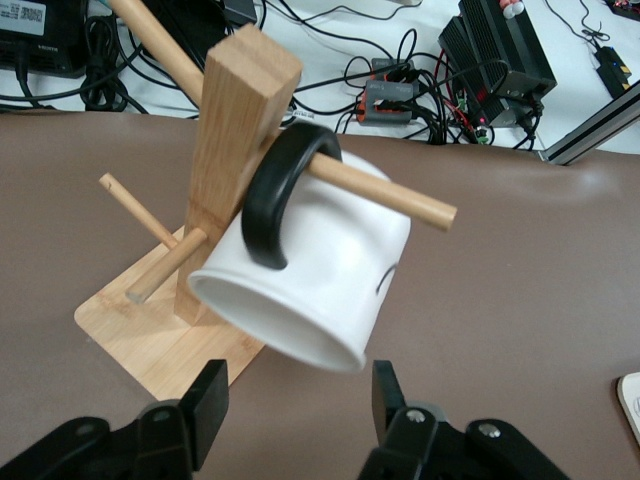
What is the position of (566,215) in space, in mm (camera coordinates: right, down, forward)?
(460, -54, 727)

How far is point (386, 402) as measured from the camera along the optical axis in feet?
0.41

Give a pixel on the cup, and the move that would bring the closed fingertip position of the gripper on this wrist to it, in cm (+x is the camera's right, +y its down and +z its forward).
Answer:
(309, 290), offset (0.5, -4.3, -0.5)

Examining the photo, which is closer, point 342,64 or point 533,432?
point 533,432

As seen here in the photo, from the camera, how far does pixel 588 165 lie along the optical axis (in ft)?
2.71

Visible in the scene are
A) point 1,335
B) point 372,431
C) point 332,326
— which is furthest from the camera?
point 372,431

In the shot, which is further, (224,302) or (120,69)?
(120,69)

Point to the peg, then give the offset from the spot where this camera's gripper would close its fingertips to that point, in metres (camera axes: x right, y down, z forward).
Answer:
[386, 195], offset (0.034, -0.081, -0.017)

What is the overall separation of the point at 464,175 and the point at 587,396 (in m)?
0.39

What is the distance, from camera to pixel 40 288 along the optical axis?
37.9 cm

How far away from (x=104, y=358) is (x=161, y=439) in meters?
0.33

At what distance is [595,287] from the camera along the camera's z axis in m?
0.67

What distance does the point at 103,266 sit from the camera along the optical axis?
407mm

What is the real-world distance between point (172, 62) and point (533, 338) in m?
0.60

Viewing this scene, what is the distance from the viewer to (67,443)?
9.9 centimetres

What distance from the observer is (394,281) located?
0.53 metres

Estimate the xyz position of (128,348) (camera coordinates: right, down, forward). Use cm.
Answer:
(-19.1, 10.2, 37.8)

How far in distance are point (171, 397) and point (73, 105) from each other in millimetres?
368

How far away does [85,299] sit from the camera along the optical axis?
15.30 inches
